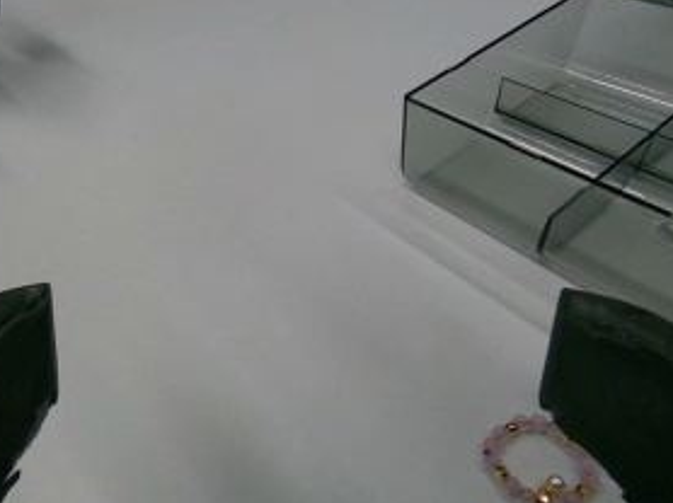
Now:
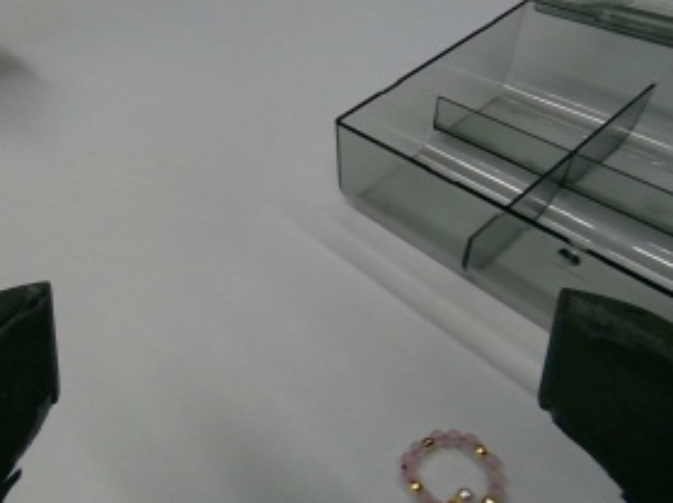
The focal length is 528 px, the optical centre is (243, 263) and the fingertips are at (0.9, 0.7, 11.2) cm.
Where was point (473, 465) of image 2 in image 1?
[561, 452]
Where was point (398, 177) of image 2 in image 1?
[468, 155]
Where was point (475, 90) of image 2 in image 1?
[535, 75]
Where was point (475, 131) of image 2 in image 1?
[541, 114]
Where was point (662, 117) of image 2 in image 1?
out of view
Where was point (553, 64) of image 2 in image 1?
[618, 48]
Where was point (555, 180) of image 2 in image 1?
[631, 163]
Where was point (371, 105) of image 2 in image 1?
[439, 82]
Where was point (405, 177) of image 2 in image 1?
[477, 155]
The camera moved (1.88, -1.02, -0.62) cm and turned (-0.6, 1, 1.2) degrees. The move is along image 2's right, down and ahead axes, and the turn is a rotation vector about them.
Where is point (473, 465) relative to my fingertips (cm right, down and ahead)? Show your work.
In image 1: (561, 452)
Lens distortion: small
Corrected for the turn = (561, 452) rotated by (0.6, -1, -1.2) degrees = (551, 437)
Parallax in x = 551 − 473 = 78 px
Pixels from centre = 551 − 243 = 308 px
Depth = (focal length × move right − pixels from centre × move ahead) ÷ parallax = (528 × 1.88 − 308 × (-0.62)) ÷ 78 = (992.64 − (-190.96)) ÷ 78 = 1183.6 ÷ 78 = 15.2 cm
Right of the camera = (x − centre x) × depth ÷ focal length = (473 − 243) × 15.2 ÷ 528 = 6.6 cm
Down from the camera = (y − centre y) × depth ÷ focal length = (465 − 263) × 15.2 ÷ 528 = 5.8 cm
Offset = (right, down, depth) − fingertips = (6.6, 5.8, 15.2) − (0.9, 0.7, 11.2) = (5.7, 5.1, 4.0) cm
Between the fingers? no
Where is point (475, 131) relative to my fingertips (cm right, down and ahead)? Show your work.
In image 1: (541, 114)
Lens distortion: small
Corrected for the turn = (541, 114) rotated by (0.6, -1, -1.2) degrees = (527, 103)
Parallax in x = 527 − 475 = 52 px
Pixels from centre = 527 − 243 = 284 px
Depth = (focal length × move right − pixels from centre × move ahead) ÷ parallax = (528 × 1.88 − 284 × (-0.62)) ÷ 52 = (992.64 − (-176.08)) ÷ 52 = 1168.72 ÷ 52 = 22.5 cm
Right of the camera = (x − centre x) × depth ÷ focal length = (475 − 243) × 22.5 ÷ 528 = 9.9 cm
Down from the camera = (y − centre y) × depth ÷ focal length = (131 − 263) × 22.5 ÷ 528 = -5.6 cm
Offset = (right, down, depth) − fingertips = (9.9, -5.6, 22.5) − (0.9, 0.7, 11.2) = (9.0, -6.3, 11.3) cm
Between the fingers? no
